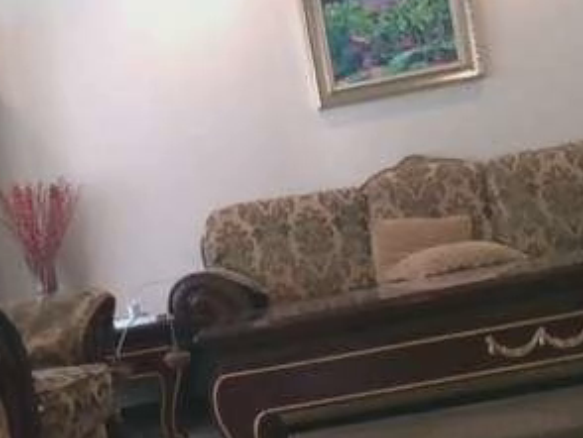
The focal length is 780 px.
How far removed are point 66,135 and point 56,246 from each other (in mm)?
571

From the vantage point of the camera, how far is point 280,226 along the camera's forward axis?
140.52 inches

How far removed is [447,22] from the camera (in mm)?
3945

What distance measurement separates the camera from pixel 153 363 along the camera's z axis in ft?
9.769

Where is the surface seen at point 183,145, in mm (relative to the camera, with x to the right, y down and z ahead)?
(-538, -357, 3896)

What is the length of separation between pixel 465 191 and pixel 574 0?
3.689ft

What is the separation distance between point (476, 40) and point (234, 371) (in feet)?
8.954

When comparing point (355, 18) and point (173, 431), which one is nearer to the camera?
point (173, 431)

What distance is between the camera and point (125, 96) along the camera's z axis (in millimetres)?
3915

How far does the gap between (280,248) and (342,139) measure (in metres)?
0.696

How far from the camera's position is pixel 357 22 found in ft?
12.935

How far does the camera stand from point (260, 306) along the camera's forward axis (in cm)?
296.3

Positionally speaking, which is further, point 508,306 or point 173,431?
point 173,431

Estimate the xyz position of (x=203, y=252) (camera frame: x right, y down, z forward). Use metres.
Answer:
(-0.413, 0.159, 3.628)

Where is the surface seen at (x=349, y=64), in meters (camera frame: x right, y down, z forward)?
(0.275, -0.740, 3.932)

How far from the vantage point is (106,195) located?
152.36 inches

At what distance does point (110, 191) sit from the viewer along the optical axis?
3872 mm

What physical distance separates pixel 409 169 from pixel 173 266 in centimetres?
121.8

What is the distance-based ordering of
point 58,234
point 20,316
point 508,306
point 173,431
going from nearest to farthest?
point 508,306 < point 20,316 < point 173,431 < point 58,234

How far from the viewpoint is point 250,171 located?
153.05 inches

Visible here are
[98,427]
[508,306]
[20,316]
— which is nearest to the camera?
[508,306]

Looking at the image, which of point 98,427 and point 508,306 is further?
point 98,427

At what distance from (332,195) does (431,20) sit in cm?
102.0
